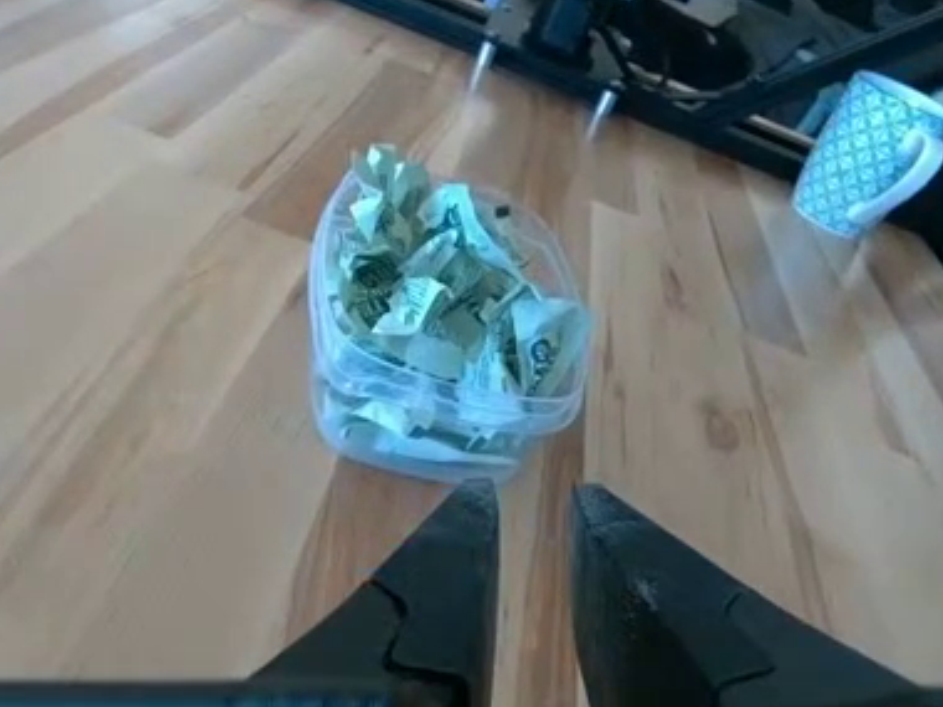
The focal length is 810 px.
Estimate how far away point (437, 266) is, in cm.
27.4
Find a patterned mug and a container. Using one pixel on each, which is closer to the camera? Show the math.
Patterned mug: at (877, 157), depth ≈ 58.6 cm
Container: at (358, 378), depth ≈ 24.8 cm
Comparison: 24.8 < 58.6
Closer to the camera: container
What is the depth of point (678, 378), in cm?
38.2
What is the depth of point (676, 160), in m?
0.639
